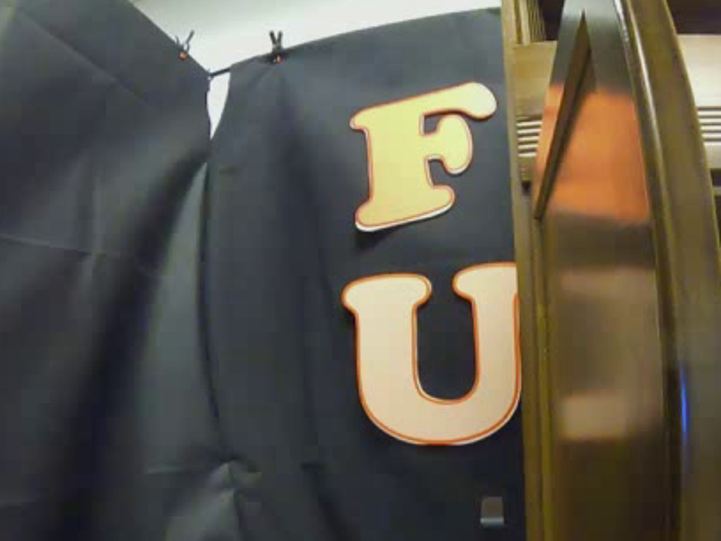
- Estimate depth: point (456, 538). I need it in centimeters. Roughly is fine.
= 87
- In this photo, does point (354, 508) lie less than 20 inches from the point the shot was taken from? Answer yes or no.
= no
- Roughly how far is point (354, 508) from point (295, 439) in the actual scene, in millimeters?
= 184
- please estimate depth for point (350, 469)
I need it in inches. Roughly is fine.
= 39
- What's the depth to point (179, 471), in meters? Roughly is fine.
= 0.87
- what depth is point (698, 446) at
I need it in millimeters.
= 95
